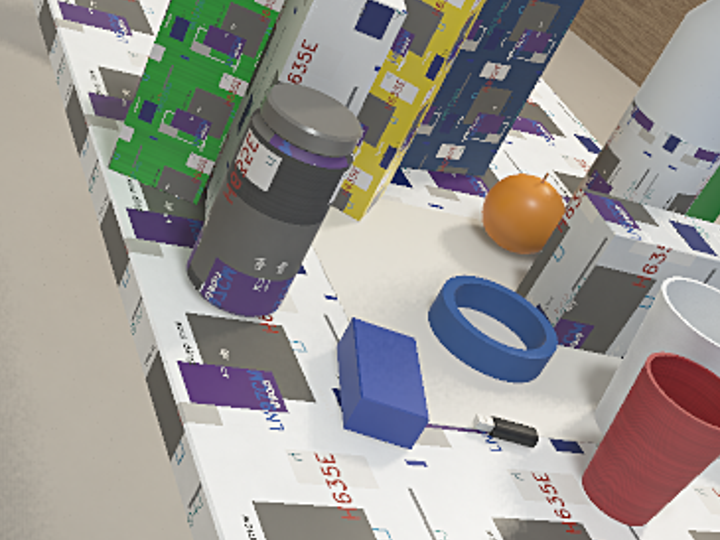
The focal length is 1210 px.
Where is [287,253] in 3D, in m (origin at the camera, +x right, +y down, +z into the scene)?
(-0.047, -0.011, 0.778)

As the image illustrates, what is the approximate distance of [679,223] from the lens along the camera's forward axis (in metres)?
0.98

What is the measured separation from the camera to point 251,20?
2.715ft

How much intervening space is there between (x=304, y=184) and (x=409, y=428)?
16.5 cm

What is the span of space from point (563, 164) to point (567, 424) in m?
0.48

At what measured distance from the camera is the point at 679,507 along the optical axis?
0.85m

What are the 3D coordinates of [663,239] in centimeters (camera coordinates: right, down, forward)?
(22.8, -2.3, 94.0)

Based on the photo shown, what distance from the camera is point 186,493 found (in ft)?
2.21

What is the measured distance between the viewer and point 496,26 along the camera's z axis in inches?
41.62

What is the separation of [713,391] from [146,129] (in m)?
0.43

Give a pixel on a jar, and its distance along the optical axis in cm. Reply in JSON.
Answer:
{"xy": [273, 200], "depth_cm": 75.3}

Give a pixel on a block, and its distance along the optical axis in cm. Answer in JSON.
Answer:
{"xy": [381, 385], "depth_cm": 75.9}

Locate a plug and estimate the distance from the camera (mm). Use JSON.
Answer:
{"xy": [507, 430], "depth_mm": 815}

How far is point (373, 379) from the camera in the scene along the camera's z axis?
76.1cm

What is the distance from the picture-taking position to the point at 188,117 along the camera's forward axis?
86.4cm

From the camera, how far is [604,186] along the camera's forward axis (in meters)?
1.03
